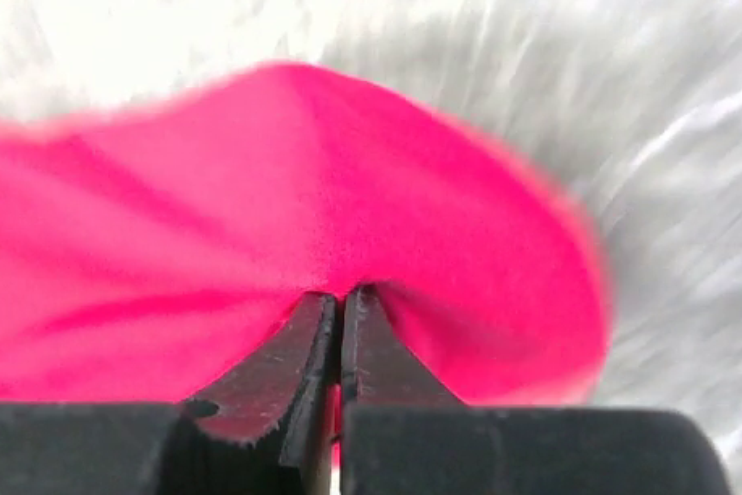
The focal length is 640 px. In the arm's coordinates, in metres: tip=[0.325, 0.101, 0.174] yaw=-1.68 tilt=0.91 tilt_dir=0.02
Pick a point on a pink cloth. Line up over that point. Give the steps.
Pink cloth: pixel (115, 258)
Going straight down, the gripper lands at: (417, 260)
Error right in the image ≈ -0.143 m
Error up in the image ≈ 0.000 m
Image right, in the arm's axes = (cos(yaw), sin(yaw)) = (cos(-1.68), sin(-1.68)) = (-0.109, -0.994)
Image up, in the arm's axes = (-sin(yaw), cos(yaw)) = (0.994, -0.109)
Move = error right * image right + error up * image up = -0.143 * (-0.109, -0.994) + 0.000 * (0.994, -0.109) = (0.016, 0.142) m
Target = tip + move = (0.325, 0.101) + (0.016, 0.142) = (0.341, 0.243) m
Distance to move = sqrt(0.016^2 + 0.142^2) = 0.143 m
Lined up before moving (within 0.02 m)? 0.143 >= 0.02, so no
